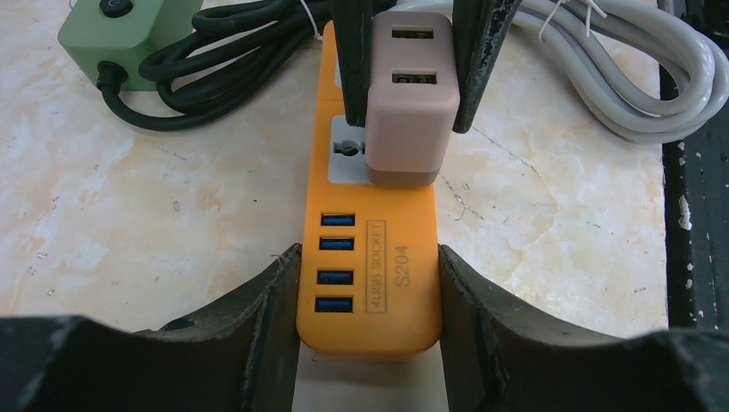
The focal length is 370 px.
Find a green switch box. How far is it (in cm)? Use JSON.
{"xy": [125, 30], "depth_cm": 18.5}
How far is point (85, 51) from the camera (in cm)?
18.1
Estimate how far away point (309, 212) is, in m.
0.138
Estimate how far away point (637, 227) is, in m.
0.171
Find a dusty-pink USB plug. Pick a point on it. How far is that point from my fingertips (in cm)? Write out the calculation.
Where the fingertips would meet: pixel (370, 254), depth: about 14.9 cm
Dusty-pink USB plug: pixel (408, 103), depth: about 10.1 cm
Ahead = object depth - fingertip depth = 10.1 - 14.9 = -4.8 cm
Right of the fingertips: about 1.0 cm
Down from the fingertips: about -4.7 cm
Total distance = sqrt(ahead^2 + right^2 + down^2) = sqrt((-4.8)^2 + 1.0^2 + (-4.7)^2) = 6.8 cm
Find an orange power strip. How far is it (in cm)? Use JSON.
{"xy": [370, 257], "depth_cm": 12.9}
